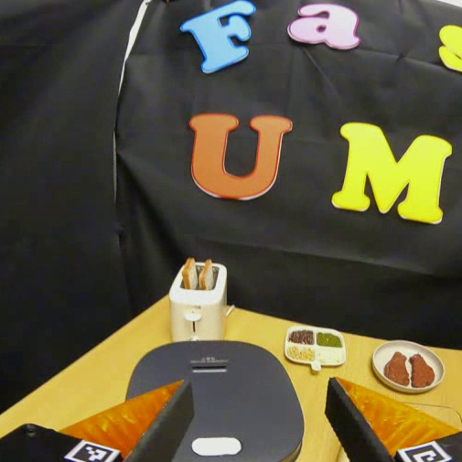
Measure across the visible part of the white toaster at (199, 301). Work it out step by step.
Actual size ≈ 11.8 cm
Endpoints: (169, 303), (226, 301)
Apparent size = √((226 - 169)² + (303 - 301)²) = 57 px
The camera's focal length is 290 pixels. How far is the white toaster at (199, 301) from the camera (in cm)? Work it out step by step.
Depth = focal length · actual size / apparent size = 290 · 11.8 / 57 = 60.0 cm
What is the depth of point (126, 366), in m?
0.514
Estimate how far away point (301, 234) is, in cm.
82.7
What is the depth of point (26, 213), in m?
0.603
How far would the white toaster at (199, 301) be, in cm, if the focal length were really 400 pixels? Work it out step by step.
Depth = focal length · actual size / apparent size = 400 · 11.8 / 57 = 82.8 cm
